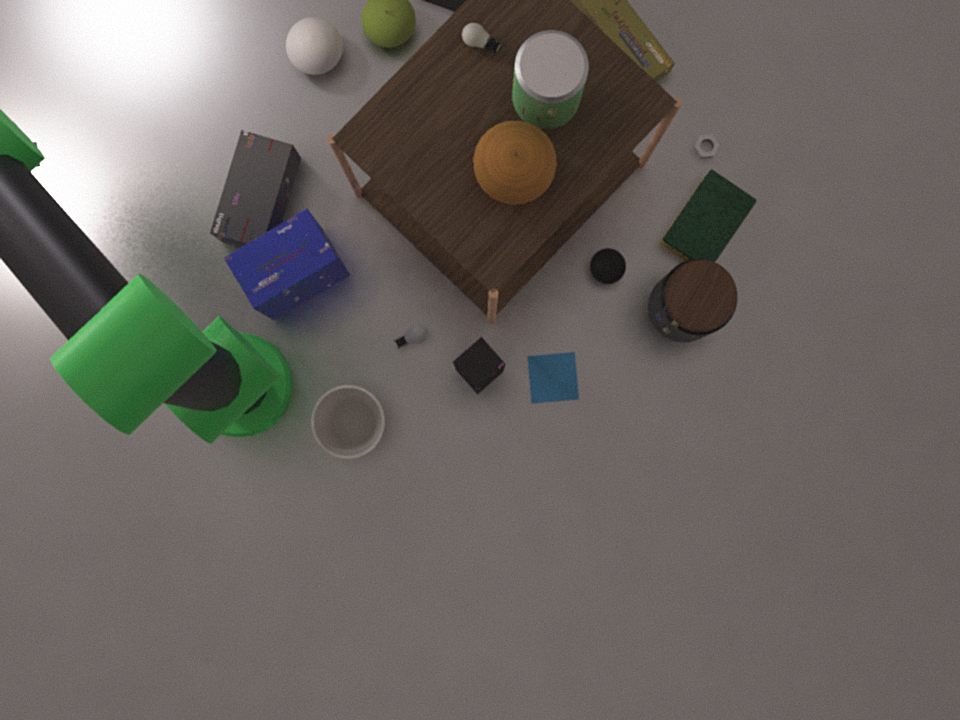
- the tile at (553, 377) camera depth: 174 cm
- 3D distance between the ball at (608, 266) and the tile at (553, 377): 15 cm
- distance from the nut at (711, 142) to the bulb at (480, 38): 44 cm
